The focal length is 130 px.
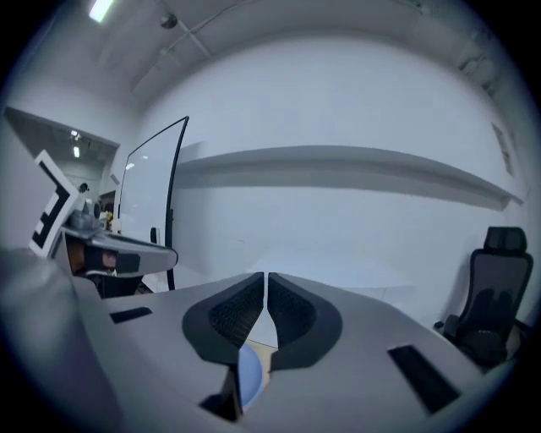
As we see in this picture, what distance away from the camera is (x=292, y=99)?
0.558m

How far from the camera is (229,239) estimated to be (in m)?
0.803

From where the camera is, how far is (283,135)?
0.562 metres

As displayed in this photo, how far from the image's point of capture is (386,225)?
1.718 ft

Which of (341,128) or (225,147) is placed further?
(225,147)

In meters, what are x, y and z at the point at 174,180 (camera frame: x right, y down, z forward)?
(-0.874, -0.292, 1.022)

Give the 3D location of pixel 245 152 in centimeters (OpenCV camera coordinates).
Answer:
(-12.1, -31.6, 64.2)

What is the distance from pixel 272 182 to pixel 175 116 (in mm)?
1210

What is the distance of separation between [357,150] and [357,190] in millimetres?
202

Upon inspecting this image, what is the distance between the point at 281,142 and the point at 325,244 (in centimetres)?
55.8

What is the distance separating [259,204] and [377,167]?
2.302ft

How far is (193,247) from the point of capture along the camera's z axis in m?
0.908

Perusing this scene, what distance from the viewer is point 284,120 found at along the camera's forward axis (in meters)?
0.565

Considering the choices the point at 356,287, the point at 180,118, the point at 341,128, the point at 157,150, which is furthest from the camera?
the point at 180,118

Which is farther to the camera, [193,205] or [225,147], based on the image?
[193,205]

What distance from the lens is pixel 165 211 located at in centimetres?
58.3

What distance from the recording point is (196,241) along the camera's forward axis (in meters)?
0.899

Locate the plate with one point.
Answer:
[248, 377]
